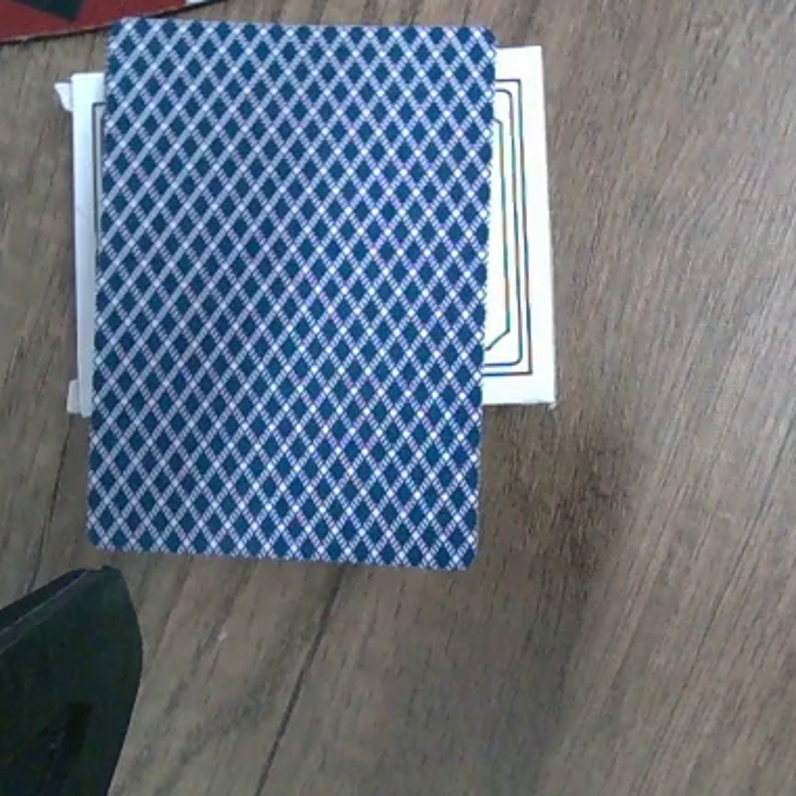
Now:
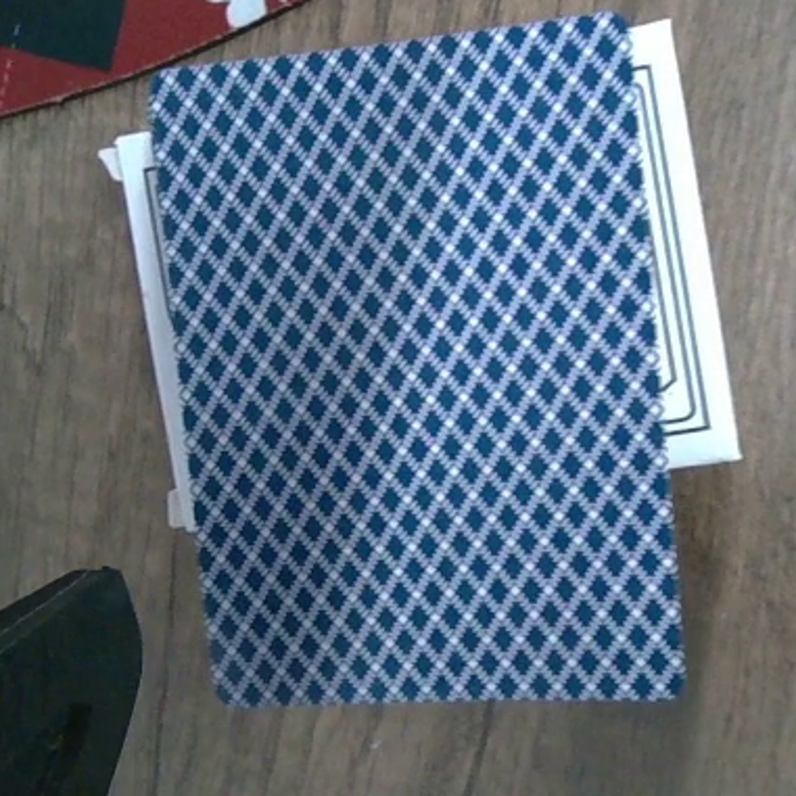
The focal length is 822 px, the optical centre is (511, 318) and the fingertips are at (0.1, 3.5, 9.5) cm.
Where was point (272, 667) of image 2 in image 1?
[140, 517]
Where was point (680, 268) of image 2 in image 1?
[524, 242]
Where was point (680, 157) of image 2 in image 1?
[535, 156]
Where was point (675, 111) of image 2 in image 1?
[536, 120]
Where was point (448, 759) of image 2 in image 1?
[284, 654]
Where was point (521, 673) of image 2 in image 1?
[346, 540]
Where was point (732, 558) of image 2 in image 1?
[547, 498]
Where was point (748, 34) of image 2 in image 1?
[610, 72]
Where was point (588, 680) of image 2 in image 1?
[400, 549]
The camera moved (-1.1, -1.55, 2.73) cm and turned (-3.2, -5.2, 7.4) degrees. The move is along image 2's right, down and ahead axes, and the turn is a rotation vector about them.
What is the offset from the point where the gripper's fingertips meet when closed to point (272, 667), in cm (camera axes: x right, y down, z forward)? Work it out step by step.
Same point in image 1: (140, 517)
Lens distortion: small
Corrected for the turn = (140, 517) rotated by (3.2, 5.2, -7.4) degrees = (255, 502)
Disparity in y = 502 - 667 = -165 px
Pixels from centre = 502 - 318 = 184 px
Depth = (focal length × move down - pixels from centre × move ahead) / disparity = (822 × (-1.55) - 184 × 2.73) / (-165) = (-1274.1 - 502.32) / (-165) = -1776.42 / (-165) = 10.8 cm
Right of the camera = (x - centre x) × depth / focal length = (272 - 511) × 10.8 / 822 = -3.1 cm
Down from the camera = (y - centre y) × depth / focal length = (667 - 318) × 10.8 / 822 = 4.6 cm
Offset = (right, down, depth) - fingertips = (-3.1, 4.6, 10.8) - (0.1, 3.5, 9.5) = (-3.2, 1.1, 1.3) cm
Between the fingers? maybe
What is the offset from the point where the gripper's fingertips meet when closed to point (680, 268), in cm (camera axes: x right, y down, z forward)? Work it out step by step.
Same point in image 1: (524, 242)
Lens distortion: small
Corrected for the turn = (524, 242) rotated by (3.2, 5.2, -7.4) degrees = (586, 189)
Disparity in x = 586 - 680 = -94 px
Pixels from centre = 586 - 511 = 75 px
Depth = (focal length × move right - pixels from centre × move ahead) / disparity = (822 × (-1.1) - 75 × 2.73) / (-94) = (-904.2 - 204.75) / (-94) = -1108.95 / (-94) = 11.8 cm
Right of the camera = (x - centre x) × depth / focal length = (680 - 511) × 11.8 / 822 = 2.4 cm
Down from the camera = (y - centre y) × depth / focal length = (268 - 318) × 11.8 / 822 = -0.7 cm
Offset = (right, down, depth) - fingertips = (2.4, -0.7, 11.8) - (0.1, 3.5, 9.5) = (2.3, -4.2, 2.3) cm
Between the fingers? no
